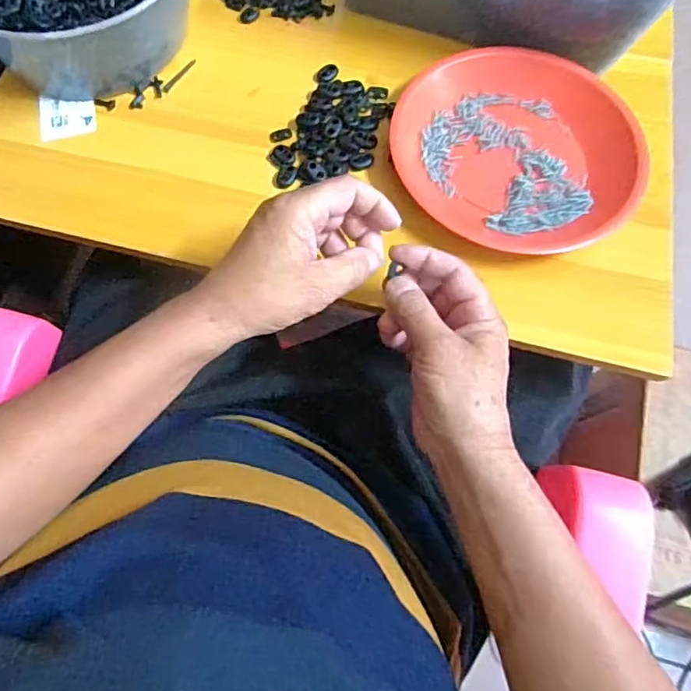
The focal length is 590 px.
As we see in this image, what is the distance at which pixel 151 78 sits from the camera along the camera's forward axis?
0.49m

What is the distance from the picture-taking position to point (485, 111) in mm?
508

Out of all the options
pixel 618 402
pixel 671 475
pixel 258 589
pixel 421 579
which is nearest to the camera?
pixel 258 589

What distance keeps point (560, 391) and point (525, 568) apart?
0.638ft

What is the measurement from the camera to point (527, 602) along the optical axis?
36.6cm

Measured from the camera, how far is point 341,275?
35.8cm

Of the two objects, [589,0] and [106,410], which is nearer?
[106,410]

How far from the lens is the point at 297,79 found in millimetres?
505

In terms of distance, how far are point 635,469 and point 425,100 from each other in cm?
47.6

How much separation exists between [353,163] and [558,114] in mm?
184

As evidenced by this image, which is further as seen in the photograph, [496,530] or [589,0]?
[589,0]

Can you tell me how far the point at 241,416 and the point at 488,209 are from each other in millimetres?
256

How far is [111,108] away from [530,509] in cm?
45.2

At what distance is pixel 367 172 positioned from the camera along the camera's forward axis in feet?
1.60

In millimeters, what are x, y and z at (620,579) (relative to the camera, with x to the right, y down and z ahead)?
(166, 139, 420)

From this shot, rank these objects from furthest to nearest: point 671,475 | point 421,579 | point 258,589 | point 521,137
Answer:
1. point 671,475
2. point 521,137
3. point 421,579
4. point 258,589

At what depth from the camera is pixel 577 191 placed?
1.592 ft

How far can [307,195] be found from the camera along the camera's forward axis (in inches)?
13.57

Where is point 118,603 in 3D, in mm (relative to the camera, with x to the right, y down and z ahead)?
(-109, 118, 282)

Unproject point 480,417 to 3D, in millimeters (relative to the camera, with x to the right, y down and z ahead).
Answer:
(74, 37, 364)

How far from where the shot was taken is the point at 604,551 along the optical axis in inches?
16.67

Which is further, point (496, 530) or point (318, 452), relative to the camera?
point (318, 452)

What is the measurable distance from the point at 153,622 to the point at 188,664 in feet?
0.08
